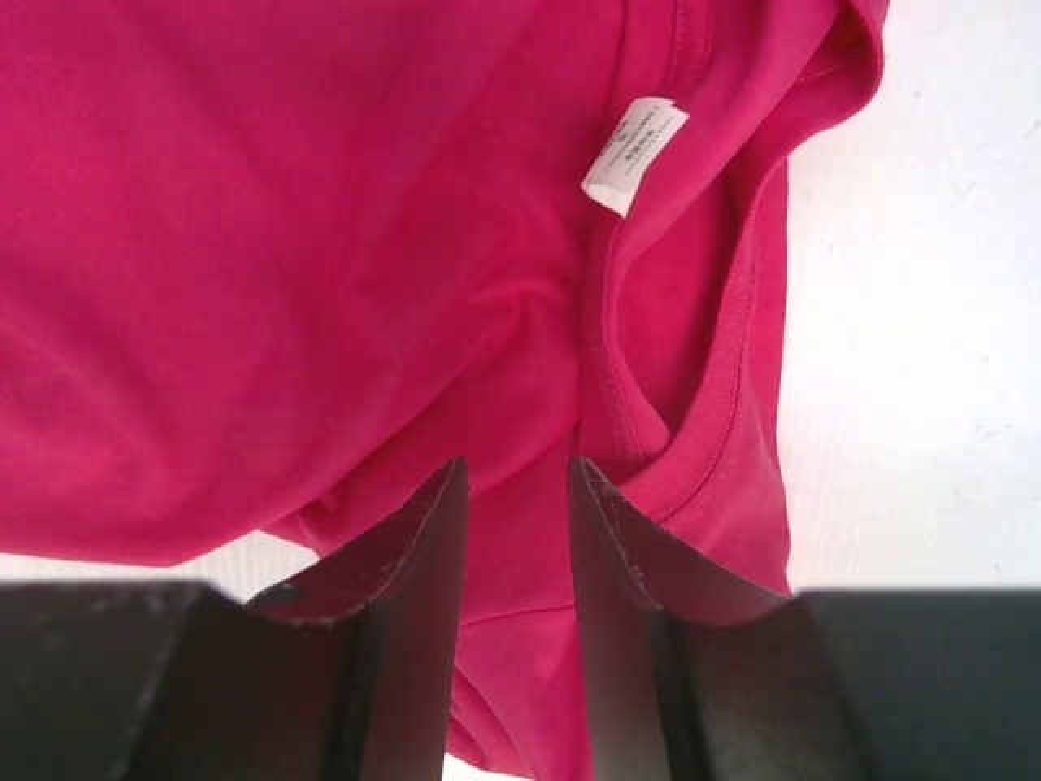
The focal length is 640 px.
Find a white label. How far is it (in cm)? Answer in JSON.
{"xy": [653, 121], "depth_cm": 15.7}
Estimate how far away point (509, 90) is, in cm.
17.9
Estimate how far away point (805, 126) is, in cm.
18.1
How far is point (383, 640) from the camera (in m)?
0.060
